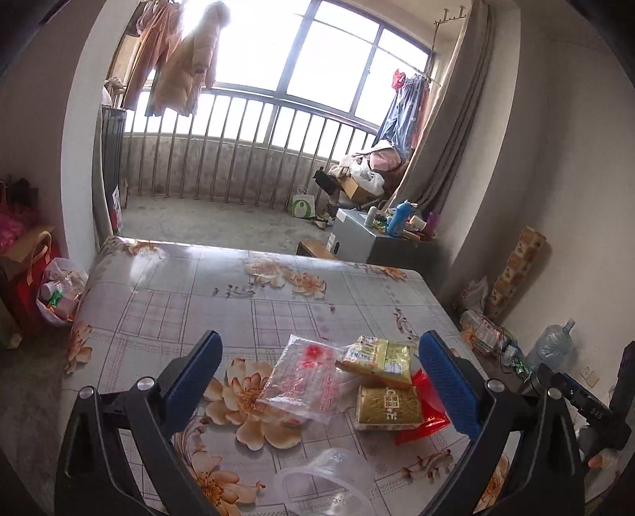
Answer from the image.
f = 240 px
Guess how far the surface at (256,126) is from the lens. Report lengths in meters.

1.843 m

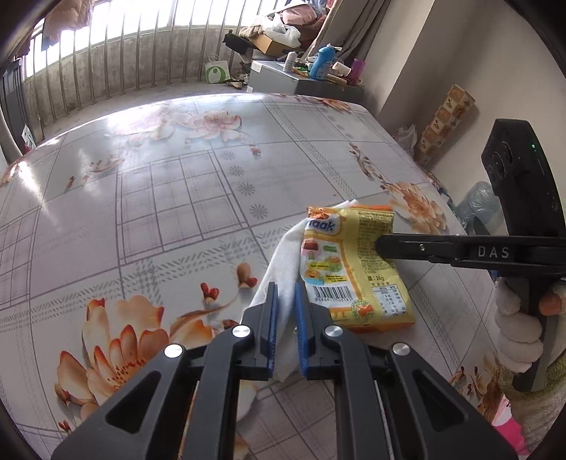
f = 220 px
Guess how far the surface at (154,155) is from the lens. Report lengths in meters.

0.162 m

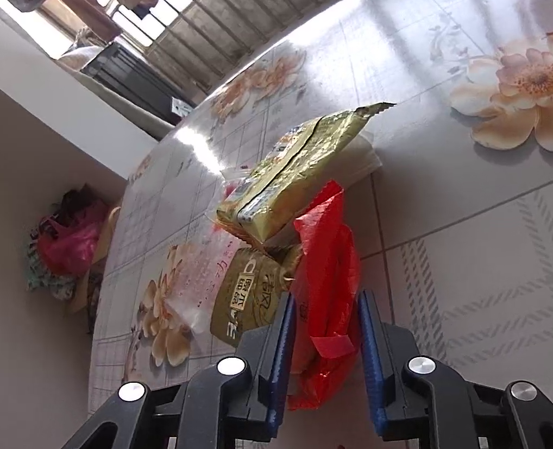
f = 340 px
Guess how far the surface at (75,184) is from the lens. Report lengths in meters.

1.184 m

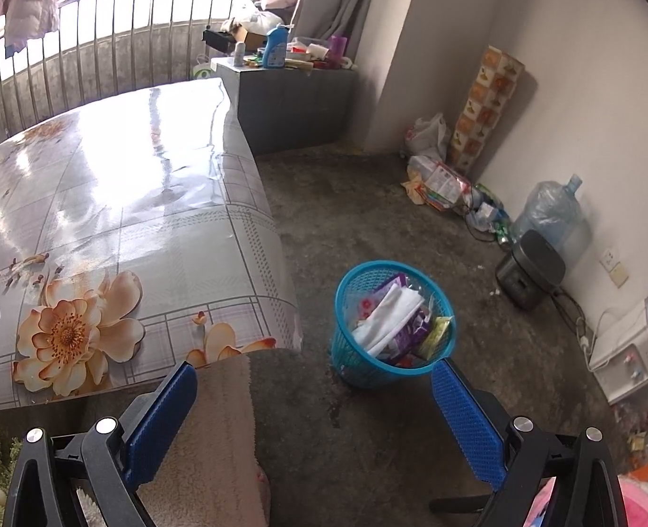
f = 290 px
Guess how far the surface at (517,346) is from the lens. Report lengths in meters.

0.795 m

